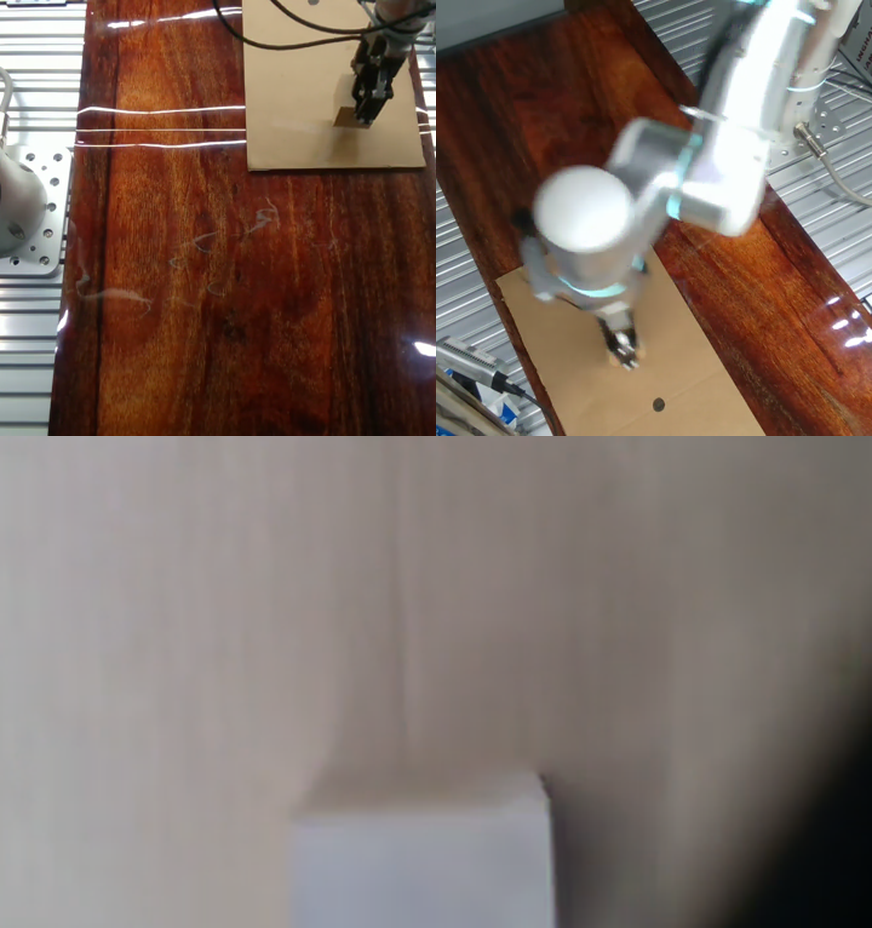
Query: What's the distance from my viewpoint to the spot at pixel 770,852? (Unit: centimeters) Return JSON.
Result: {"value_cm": 31.8}
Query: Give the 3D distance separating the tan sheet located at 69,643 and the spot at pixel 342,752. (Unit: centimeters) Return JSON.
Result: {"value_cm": 7.9}
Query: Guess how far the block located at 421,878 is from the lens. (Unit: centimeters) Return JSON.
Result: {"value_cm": 25.6}
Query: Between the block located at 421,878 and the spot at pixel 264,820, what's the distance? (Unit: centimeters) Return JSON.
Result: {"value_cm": 7.8}
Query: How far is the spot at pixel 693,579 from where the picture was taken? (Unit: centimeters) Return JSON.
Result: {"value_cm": 31.3}
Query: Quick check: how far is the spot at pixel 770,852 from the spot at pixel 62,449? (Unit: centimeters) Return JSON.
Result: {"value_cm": 21.5}
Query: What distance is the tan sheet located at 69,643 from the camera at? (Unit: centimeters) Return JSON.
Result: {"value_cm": 31.7}
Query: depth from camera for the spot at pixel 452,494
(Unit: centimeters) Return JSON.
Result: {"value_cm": 31.3}
